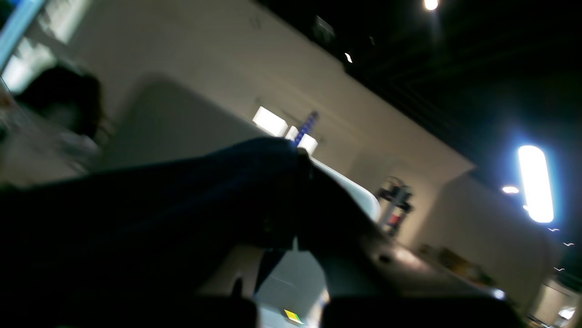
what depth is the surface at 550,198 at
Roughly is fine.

0.84 meters or so.

